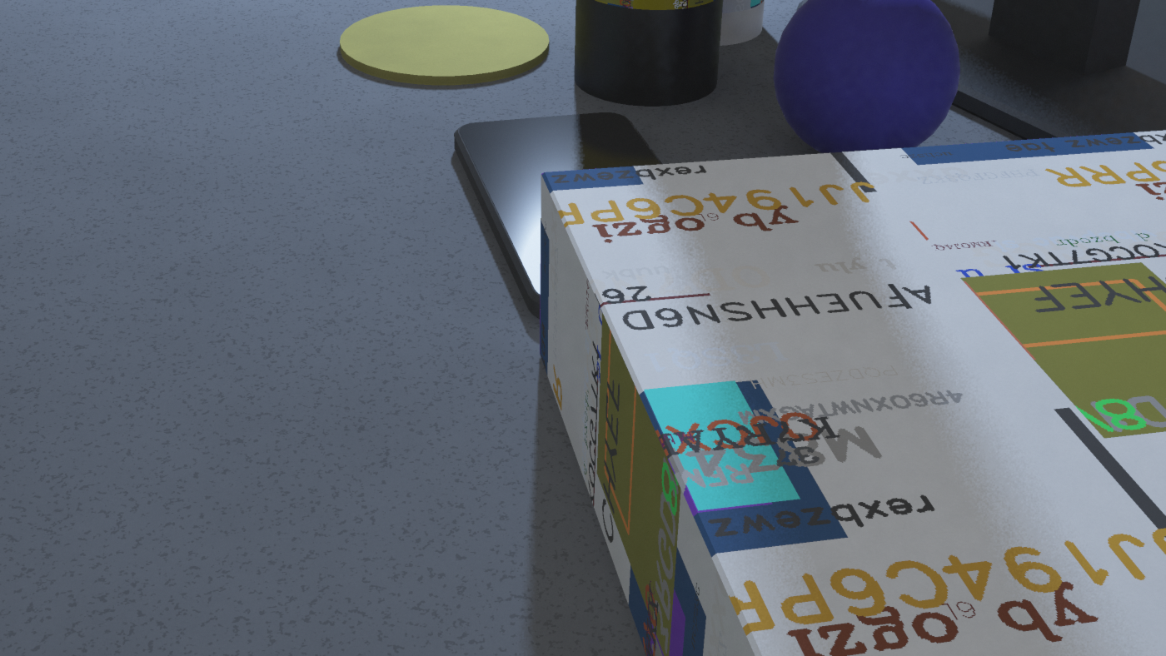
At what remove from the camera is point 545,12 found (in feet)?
2.23

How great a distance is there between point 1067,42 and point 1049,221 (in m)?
0.26

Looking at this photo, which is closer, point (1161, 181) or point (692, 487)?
point (692, 487)

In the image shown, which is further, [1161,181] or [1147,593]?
[1161,181]

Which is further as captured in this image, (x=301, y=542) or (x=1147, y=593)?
(x=301, y=542)

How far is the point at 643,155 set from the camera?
523mm

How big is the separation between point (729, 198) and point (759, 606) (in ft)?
0.52

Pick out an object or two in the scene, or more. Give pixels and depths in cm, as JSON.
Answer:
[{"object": "ball", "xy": [866, 73], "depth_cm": 49.8}]

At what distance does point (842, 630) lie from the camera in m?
0.24

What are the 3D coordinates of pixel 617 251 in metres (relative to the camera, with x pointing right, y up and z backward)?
(0.008, 0.018, -0.350)

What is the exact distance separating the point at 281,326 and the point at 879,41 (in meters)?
0.22

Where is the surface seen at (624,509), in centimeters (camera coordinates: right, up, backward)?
(0.9, -4.0, -32.2)

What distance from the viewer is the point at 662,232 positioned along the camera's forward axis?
1.180 ft

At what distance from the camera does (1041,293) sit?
0.34 metres

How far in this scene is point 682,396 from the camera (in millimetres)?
296

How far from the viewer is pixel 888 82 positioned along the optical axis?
49.8cm

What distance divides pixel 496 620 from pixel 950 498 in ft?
0.35

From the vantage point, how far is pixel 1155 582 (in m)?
0.25
